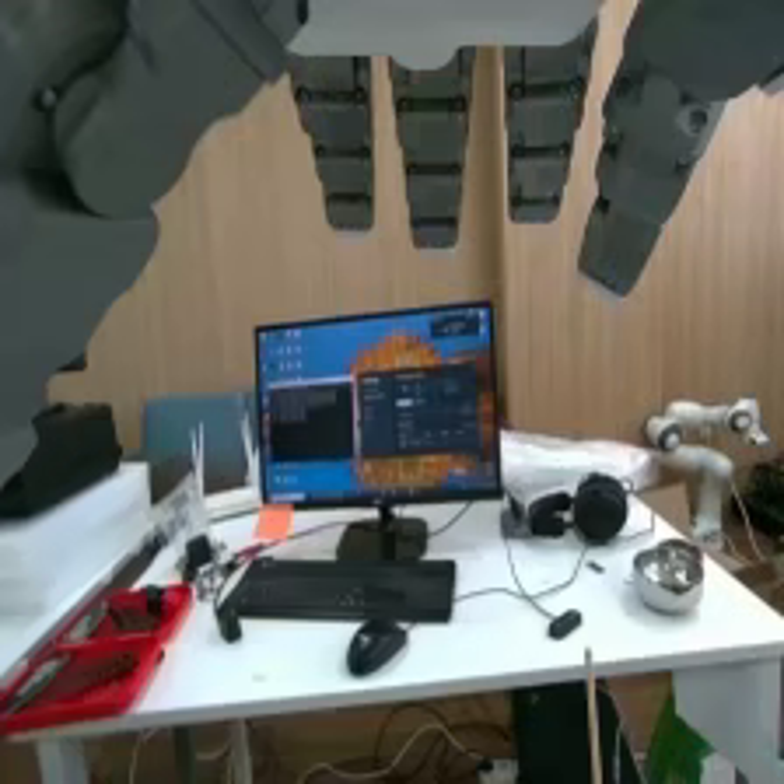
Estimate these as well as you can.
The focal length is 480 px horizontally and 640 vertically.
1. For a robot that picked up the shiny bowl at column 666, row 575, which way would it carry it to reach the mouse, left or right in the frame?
Left.
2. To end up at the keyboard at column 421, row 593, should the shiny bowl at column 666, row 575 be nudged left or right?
Left.
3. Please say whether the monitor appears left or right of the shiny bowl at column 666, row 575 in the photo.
Left.
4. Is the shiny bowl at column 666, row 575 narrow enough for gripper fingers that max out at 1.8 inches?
Nope.
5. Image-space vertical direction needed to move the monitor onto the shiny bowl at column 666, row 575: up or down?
Down.
